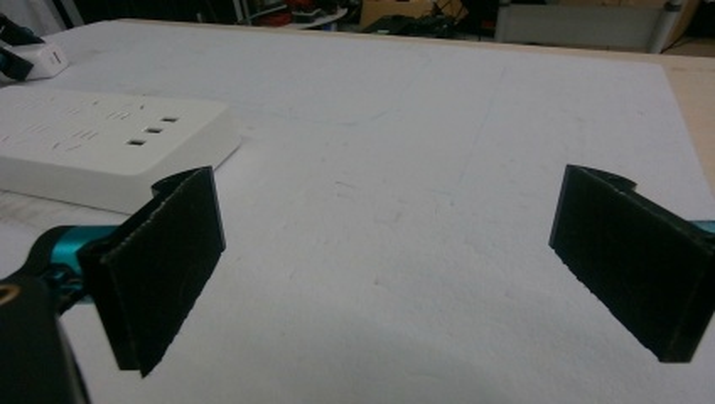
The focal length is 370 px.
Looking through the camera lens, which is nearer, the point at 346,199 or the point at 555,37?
the point at 346,199

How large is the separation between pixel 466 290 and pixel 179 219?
11.5 cm

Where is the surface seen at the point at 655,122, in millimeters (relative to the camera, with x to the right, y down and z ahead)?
(199, -53, 243)

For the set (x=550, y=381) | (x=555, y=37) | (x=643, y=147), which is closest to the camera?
(x=550, y=381)

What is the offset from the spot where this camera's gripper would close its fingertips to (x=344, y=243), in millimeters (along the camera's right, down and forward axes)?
(-15, 13, 64)

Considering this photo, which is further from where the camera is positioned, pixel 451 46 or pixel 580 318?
pixel 451 46

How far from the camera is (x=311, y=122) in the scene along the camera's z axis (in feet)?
0.912

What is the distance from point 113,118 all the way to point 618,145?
319 millimetres

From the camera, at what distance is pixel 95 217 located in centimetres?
20.4

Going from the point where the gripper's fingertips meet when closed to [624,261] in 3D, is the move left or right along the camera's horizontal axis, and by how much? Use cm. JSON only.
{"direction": "right", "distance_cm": 4.4}

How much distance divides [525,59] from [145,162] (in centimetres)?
33.5

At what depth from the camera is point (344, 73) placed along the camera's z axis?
0.353 meters

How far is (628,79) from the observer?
0.297 metres

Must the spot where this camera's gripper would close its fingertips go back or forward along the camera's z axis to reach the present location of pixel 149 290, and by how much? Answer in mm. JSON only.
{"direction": "back", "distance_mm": 46}

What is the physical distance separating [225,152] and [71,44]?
46.9 cm

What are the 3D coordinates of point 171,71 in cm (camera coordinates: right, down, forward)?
(-20.2, -14.1, 39.6)

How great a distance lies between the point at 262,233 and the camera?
0.186m

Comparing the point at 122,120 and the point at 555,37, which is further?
the point at 555,37

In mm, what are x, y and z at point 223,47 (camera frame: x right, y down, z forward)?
(-165, -190, 451)

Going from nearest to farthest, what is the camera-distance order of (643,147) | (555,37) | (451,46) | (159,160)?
1. (159,160)
2. (643,147)
3. (451,46)
4. (555,37)

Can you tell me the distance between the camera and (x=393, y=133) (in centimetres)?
25.4

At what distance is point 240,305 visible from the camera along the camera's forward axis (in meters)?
0.152

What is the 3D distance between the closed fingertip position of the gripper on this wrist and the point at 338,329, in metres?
0.054

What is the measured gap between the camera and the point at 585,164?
21.2cm

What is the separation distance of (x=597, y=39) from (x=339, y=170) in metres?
1.757

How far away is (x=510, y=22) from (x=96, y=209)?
5.867 ft

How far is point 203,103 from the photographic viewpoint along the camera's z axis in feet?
0.793
